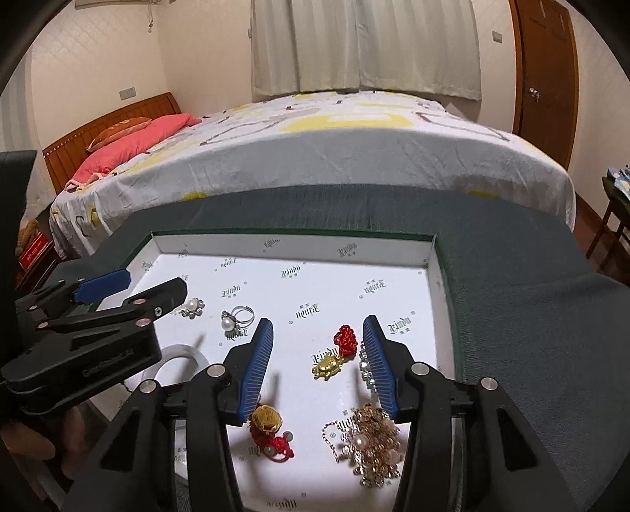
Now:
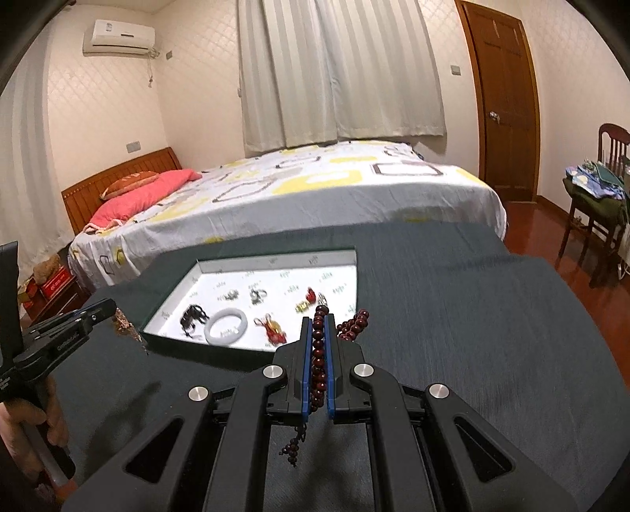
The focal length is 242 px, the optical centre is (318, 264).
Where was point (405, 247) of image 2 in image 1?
[489, 240]
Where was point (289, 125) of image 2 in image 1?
[305, 67]
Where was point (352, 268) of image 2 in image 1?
[421, 274]
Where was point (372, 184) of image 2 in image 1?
[431, 133]
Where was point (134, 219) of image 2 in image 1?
[114, 171]
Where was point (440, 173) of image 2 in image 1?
[506, 139]
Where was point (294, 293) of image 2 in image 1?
[309, 322]
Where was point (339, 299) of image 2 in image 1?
hidden
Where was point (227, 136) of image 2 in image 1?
[233, 79]
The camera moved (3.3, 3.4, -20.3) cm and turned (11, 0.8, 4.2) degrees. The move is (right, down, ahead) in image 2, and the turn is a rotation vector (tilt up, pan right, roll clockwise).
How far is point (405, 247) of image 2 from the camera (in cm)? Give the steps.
Match in image 1: (489, 240)
Lens distortion: too large to triangulate
Estimated depth ≈ 44.4 cm
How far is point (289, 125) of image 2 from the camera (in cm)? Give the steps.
Match in image 1: (305, 67)
Lens distortion: too large to triangulate
Estimated depth ≈ 167.5 cm
